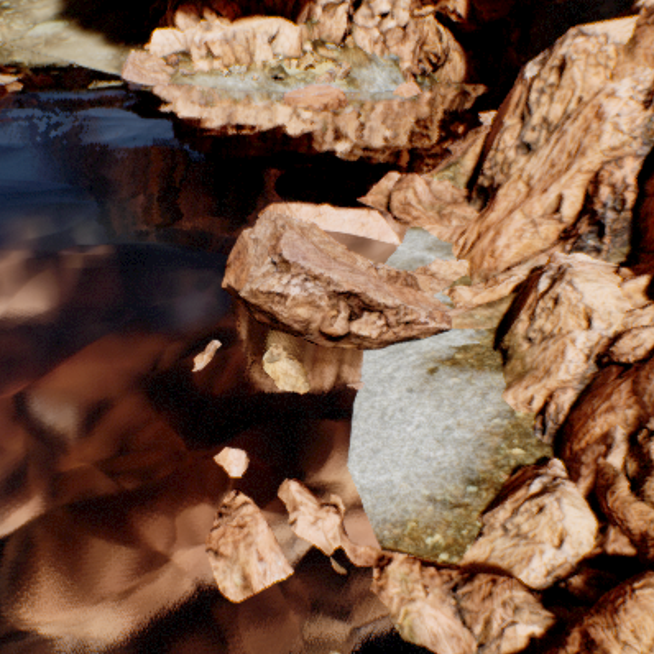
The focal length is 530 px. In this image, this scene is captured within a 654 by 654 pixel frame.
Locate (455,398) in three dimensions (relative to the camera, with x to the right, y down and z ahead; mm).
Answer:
(2553, 1477, 11094)

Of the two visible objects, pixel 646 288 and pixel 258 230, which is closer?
pixel 646 288

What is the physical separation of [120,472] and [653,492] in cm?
798

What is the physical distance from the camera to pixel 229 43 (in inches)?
1396

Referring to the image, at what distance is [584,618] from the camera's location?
6.46 meters

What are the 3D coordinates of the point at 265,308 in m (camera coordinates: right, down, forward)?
(-1.46, -0.42, 11.88)

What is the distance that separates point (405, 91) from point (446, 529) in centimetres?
3667

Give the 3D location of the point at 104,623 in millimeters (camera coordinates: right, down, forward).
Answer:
(-3039, 4031, 6712)

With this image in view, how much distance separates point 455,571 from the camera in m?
8.02

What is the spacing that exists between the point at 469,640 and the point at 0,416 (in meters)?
8.68

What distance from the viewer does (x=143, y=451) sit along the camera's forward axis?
30.2 feet

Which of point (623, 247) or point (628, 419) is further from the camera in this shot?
point (623, 247)

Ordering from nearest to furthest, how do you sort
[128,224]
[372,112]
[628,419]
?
[628,419] → [128,224] → [372,112]

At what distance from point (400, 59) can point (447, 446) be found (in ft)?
134

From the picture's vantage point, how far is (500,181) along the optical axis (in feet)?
57.6

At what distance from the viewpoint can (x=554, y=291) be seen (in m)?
11.1

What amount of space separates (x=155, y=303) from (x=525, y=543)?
9.68 metres

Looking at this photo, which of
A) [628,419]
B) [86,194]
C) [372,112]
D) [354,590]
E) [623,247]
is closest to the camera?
[354,590]

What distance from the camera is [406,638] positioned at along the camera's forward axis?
292 inches

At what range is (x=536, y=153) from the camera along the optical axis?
16728 mm

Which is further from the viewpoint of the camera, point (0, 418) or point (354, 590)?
point (0, 418)

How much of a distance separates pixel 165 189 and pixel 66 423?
12.1 meters

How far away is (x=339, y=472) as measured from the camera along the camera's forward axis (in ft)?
31.6
